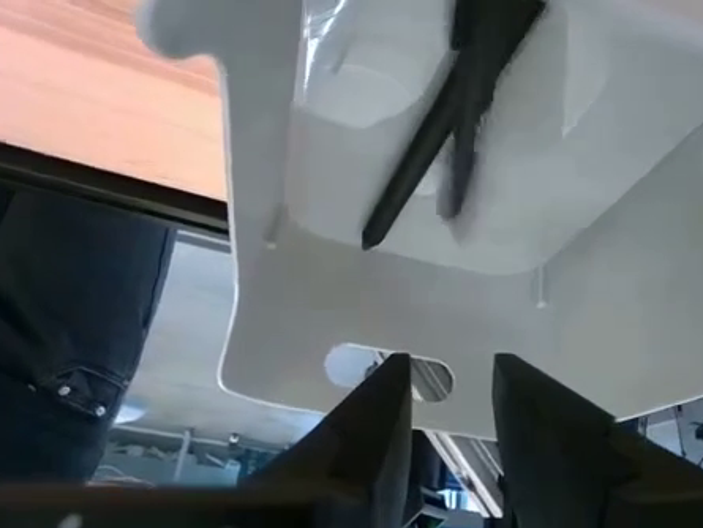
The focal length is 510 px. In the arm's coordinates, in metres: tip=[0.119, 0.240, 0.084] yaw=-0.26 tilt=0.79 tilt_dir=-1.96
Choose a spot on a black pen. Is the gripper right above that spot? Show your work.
Black pen: pixel (441, 117)
Going straight down, the gripper lands at: (488, 73)
Error right in the picture ~ -0.012 m
Error up in the picture ~ -0.018 m
Picture right, in the arm's axes = (cos(yaw), sin(yaw)) = (cos(-0.26), sin(-0.26)) = (0.966, -0.257)
Picture up, in the arm's axes = (-sin(yaw), cos(yaw)) = (0.257, 0.966)
Move = error right * picture right + error up * picture up = -0.012 * (0.966, -0.257) + (-0.018) * (0.257, 0.966) = (-0.016, -0.014) m
Target = tip + move = (0.119, 0.240) + (-0.016, -0.014) = (0.103, 0.226) m
Length of the move = sqrt((-0.016)**2 + (-0.014)**2) = 0.021 m
Lined up (within 0.02 m)? 0.021 >= 0.02, so no
